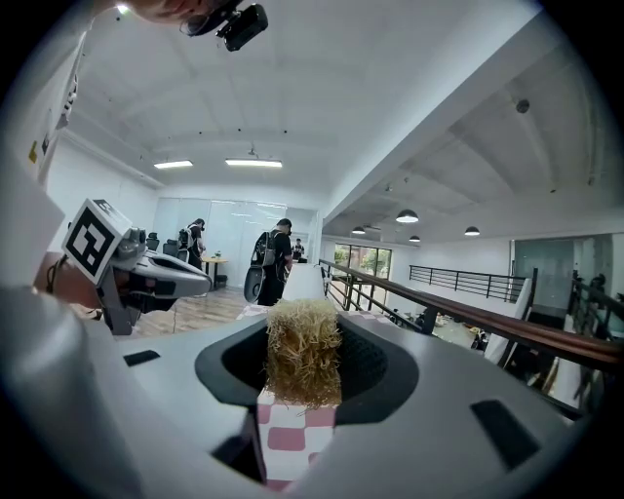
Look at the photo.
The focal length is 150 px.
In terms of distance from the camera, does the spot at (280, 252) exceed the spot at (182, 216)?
no
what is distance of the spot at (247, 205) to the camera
Relative to the camera, the spot at (247, 205) sits at a depth of 3.64 metres.
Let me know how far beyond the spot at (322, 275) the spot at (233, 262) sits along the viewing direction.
With the spot at (322, 275) set to zero depth, the spot at (233, 262) sits at 2.83 metres.
